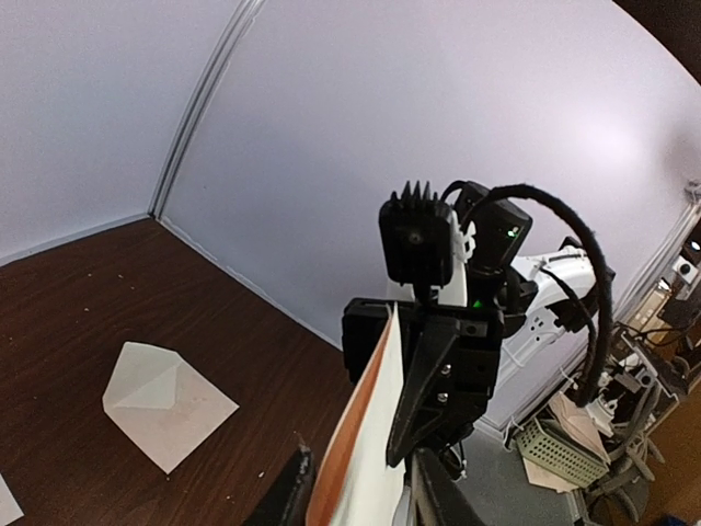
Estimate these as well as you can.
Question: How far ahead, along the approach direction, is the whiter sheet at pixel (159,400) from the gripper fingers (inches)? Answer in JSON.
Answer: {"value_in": 9.9}

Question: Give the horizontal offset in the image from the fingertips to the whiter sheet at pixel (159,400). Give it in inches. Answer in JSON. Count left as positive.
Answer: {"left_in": 10.6}

